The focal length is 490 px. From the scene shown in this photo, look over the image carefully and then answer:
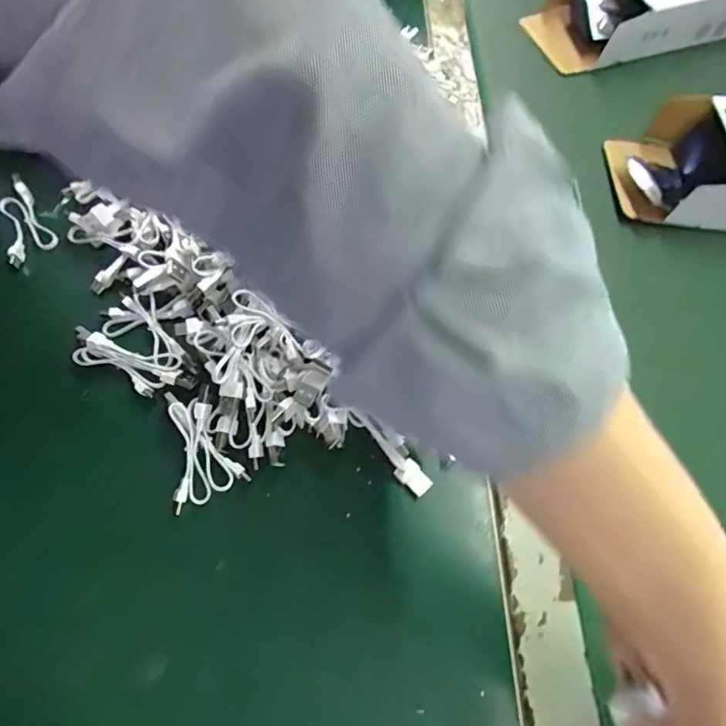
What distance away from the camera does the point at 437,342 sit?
0.14m

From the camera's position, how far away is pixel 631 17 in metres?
0.46

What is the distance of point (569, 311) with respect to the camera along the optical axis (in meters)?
0.14

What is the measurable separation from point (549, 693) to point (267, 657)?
0.20 meters

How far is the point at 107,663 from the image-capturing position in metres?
0.33

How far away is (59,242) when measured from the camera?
369 millimetres

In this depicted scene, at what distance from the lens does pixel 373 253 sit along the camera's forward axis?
14.8cm

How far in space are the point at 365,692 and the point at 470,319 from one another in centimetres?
33.6

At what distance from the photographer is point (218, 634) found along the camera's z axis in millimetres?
355

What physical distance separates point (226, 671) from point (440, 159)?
1.213 ft

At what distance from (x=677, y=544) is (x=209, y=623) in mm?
330

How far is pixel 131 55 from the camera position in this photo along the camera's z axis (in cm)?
14.2

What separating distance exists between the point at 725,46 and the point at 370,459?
1.843 ft

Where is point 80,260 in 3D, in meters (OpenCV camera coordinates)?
(-0.214, -0.077, 0.370)

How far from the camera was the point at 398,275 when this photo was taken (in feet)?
0.48

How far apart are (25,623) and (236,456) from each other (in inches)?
7.40

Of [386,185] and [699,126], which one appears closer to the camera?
[386,185]

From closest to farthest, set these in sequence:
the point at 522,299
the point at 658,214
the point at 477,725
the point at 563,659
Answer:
1. the point at 522,299
2. the point at 563,659
3. the point at 477,725
4. the point at 658,214

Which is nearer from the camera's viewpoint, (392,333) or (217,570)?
(392,333)

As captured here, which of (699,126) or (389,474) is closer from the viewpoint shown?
(389,474)

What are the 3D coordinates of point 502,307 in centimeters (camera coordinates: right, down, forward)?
(3.9, -1.5, 13.7)

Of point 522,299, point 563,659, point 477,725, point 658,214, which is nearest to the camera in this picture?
point 522,299

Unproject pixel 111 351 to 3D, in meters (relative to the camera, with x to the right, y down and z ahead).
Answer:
(-0.168, -0.007, 0.324)
